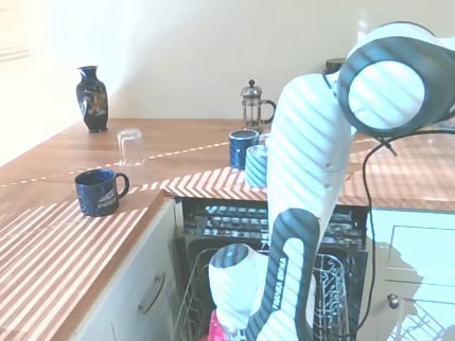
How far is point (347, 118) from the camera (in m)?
0.553
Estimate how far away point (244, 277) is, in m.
0.696
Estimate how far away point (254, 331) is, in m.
0.738
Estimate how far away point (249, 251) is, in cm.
71.3
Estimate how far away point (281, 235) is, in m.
0.590
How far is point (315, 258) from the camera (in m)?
0.579
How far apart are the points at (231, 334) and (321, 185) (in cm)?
33.0
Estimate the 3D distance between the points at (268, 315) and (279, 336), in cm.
3.3
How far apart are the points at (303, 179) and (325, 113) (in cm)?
9.3
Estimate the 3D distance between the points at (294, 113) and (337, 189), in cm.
12.7
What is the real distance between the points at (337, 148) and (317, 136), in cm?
3.6
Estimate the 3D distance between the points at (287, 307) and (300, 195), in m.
0.166
